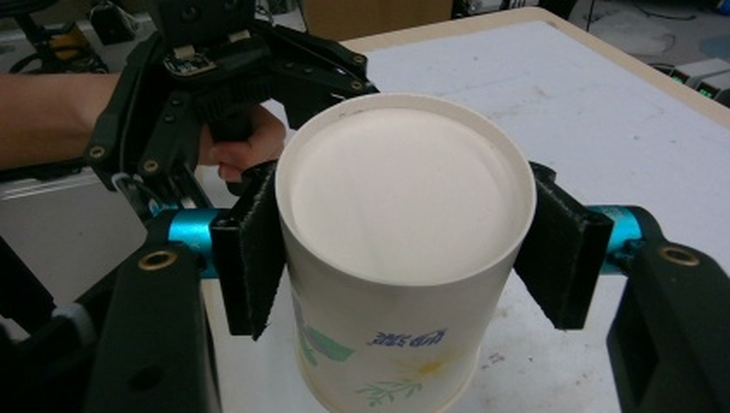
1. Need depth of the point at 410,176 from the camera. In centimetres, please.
8.6 centimetres
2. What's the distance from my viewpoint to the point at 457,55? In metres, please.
0.493 metres
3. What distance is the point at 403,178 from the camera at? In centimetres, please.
8.6 centimetres
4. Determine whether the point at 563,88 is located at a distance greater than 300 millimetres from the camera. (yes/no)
Yes
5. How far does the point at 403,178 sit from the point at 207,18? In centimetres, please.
13.8 centimetres
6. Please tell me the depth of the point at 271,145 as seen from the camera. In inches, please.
8.9 inches
